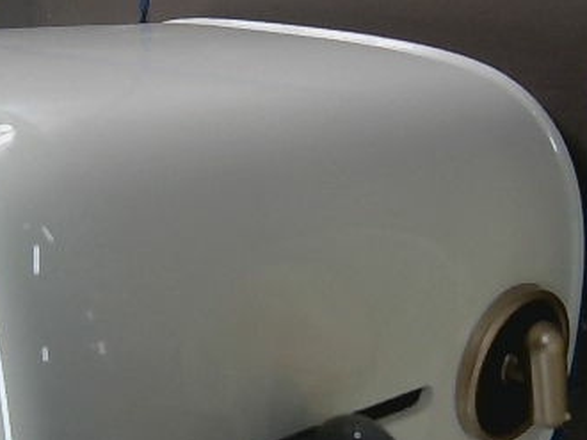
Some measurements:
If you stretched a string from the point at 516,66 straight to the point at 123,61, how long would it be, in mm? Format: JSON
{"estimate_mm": 114}

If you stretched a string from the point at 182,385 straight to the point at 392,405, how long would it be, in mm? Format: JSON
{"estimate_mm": 56}

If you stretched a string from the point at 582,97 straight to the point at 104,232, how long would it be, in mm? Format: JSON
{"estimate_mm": 140}

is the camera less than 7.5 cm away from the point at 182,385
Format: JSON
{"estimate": false}

